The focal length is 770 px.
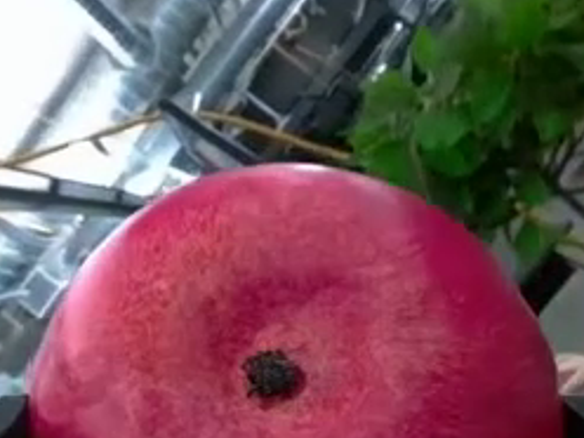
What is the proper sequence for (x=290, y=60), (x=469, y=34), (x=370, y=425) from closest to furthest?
(x=370, y=425)
(x=469, y=34)
(x=290, y=60)

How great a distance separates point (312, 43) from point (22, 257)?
241.6 centimetres

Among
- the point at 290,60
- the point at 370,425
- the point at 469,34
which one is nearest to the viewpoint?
the point at 370,425

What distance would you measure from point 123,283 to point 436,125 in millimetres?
447

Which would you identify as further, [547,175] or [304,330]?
[547,175]

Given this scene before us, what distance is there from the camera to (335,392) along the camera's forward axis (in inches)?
3.40

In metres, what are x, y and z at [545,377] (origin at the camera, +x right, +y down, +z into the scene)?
(0.031, 0.020, 0.095)

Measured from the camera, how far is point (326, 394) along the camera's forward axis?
8.6 centimetres

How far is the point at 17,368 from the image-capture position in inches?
197.87

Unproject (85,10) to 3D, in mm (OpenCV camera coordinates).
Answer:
(-1059, -1058, 3946)

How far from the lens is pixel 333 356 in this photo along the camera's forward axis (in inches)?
3.49

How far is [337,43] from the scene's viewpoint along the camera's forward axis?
5302 mm

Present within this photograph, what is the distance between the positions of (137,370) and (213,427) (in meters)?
0.011

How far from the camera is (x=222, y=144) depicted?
3.564ft

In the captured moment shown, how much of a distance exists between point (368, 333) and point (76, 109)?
4.703 metres

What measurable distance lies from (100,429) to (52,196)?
12.212 feet

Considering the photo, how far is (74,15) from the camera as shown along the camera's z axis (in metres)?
3.970

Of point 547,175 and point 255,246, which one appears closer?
point 255,246

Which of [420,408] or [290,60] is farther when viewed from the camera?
[290,60]

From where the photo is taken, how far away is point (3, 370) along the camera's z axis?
5016mm

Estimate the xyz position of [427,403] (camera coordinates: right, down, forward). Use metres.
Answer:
(0.015, 0.021, 0.086)

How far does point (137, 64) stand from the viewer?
4.715 metres
